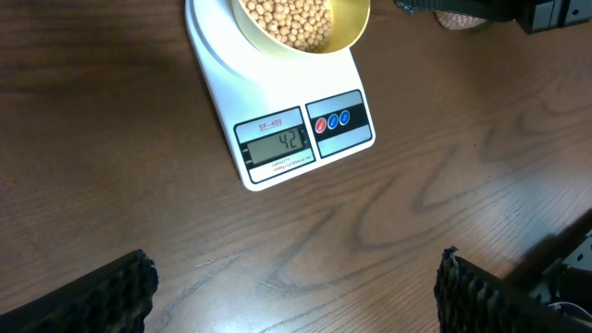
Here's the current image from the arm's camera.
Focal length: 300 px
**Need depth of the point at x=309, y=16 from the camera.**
Approximately 27.2 cm

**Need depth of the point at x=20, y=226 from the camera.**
Approximately 21.4 cm

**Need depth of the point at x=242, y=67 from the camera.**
Approximately 25.5 cm

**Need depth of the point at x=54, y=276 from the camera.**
Approximately 21.8 cm

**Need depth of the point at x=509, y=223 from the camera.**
Approximately 41.5 cm

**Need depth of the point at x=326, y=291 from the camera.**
Approximately 29.9 cm

